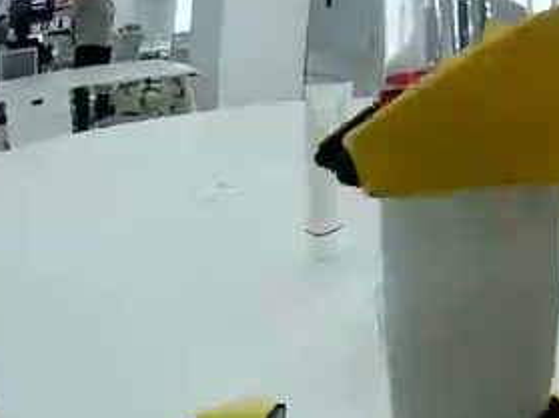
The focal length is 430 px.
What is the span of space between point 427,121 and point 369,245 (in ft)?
1.443

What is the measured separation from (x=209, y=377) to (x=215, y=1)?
2775mm

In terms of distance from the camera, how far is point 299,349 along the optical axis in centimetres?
32.9

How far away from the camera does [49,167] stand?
776mm

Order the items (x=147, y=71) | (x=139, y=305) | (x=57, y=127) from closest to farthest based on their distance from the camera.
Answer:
(x=139, y=305)
(x=57, y=127)
(x=147, y=71)

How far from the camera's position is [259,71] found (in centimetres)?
286.2

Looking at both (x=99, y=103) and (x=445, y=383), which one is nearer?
(x=445, y=383)

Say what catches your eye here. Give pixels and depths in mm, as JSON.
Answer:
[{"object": "tall white bottle", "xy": [475, 367], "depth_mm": 73}, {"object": "white table", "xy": [147, 287], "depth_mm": 413}]

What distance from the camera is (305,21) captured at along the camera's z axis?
9.424ft

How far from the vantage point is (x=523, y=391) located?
73mm

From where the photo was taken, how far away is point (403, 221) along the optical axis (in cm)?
7.4

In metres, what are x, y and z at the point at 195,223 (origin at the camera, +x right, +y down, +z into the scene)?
(-0.110, 0.018, 0.543)

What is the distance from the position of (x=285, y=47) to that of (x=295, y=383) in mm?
2890

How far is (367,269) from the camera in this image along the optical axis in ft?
1.419

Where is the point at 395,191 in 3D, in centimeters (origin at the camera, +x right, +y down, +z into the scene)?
(1.6, -0.2, 5.6)

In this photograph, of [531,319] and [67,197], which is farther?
[67,197]

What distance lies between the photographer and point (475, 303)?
0.229 ft

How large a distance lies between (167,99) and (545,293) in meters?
4.683
